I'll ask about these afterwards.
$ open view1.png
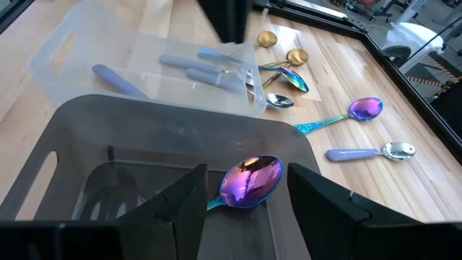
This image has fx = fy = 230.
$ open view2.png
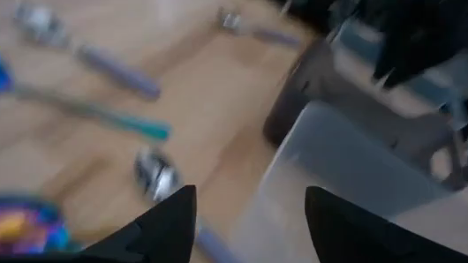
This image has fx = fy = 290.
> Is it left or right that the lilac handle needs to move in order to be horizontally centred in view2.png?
right
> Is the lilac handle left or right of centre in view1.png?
right
